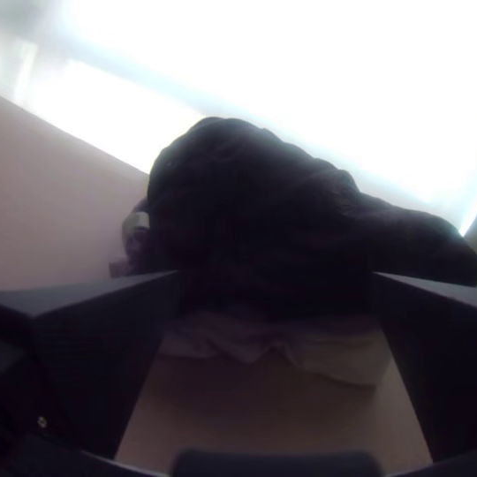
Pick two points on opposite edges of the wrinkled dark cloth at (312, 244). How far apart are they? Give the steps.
Physical span ≈ 15.2 cm
Endpoints: (306, 317), (321, 160)
Apparent span = √((321 - 306)² + (317 - 160)²) = 158 px
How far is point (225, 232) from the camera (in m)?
0.234
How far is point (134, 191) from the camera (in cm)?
45.5
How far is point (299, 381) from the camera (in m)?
0.262
